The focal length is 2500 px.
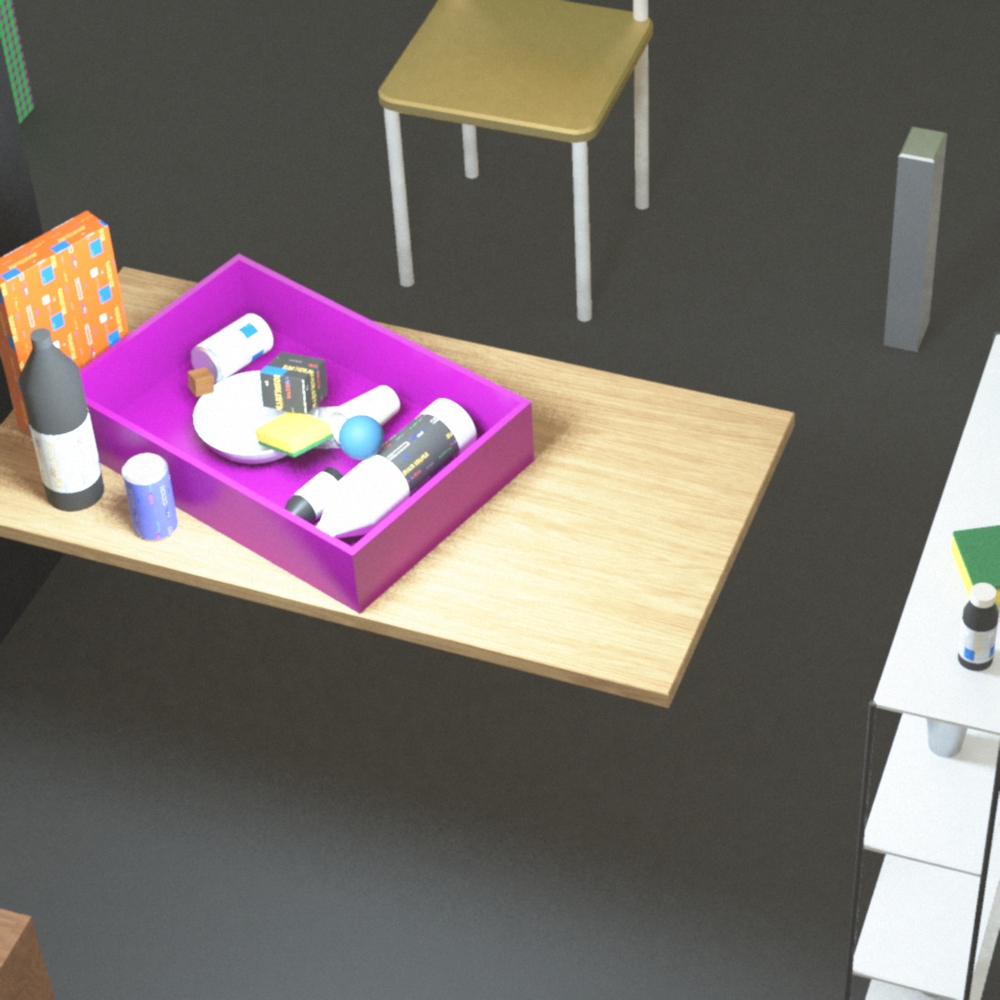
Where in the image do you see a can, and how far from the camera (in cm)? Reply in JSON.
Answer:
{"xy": [233, 347], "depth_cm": 386.4}

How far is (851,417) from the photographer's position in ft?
15.525

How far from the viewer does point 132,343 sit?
3.868m

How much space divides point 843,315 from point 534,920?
5.172 feet

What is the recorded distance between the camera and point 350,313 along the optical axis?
388.2 cm

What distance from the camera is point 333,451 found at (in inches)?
150.73

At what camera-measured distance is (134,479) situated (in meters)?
3.628

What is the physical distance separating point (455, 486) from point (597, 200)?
1.742m

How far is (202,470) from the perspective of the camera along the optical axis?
3.640 m

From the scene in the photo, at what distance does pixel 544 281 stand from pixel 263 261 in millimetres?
586

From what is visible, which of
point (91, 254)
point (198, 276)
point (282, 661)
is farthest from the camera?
point (198, 276)

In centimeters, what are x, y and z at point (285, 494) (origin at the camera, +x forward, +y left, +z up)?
(376.4, 32.2, 0.8)

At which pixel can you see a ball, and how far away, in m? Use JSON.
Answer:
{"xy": [361, 436], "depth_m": 3.656}

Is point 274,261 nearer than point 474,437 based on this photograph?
No

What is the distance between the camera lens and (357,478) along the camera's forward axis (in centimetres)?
365.4

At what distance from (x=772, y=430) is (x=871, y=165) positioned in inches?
64.41

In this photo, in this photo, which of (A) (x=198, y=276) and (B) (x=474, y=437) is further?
(A) (x=198, y=276)

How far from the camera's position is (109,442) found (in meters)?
3.779

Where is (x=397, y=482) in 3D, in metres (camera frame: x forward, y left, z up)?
(3.670, 0.150, 0.026)
